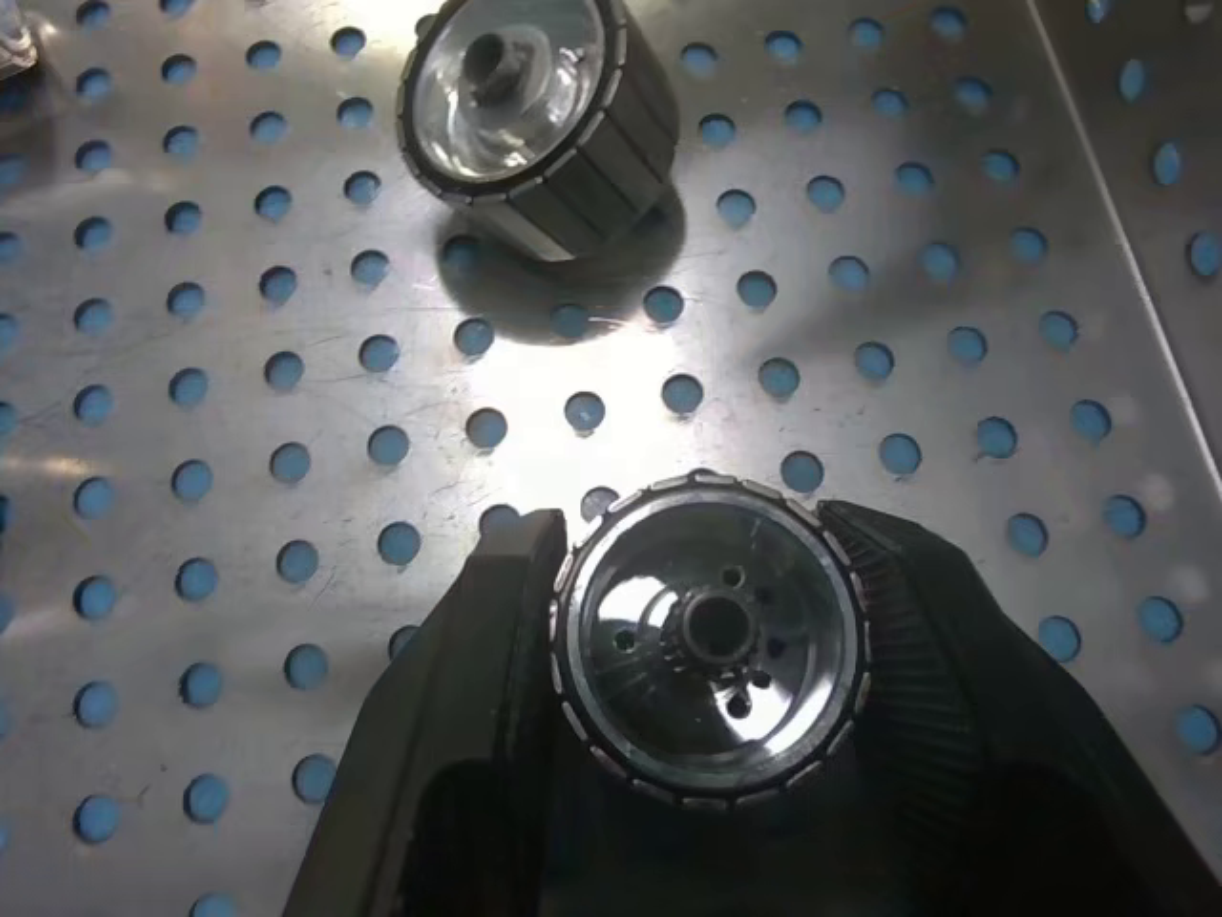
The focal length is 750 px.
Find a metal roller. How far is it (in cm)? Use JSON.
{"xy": [537, 104], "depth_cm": 10.1}
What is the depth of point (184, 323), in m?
0.123
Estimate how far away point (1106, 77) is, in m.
0.122
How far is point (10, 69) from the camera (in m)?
0.134
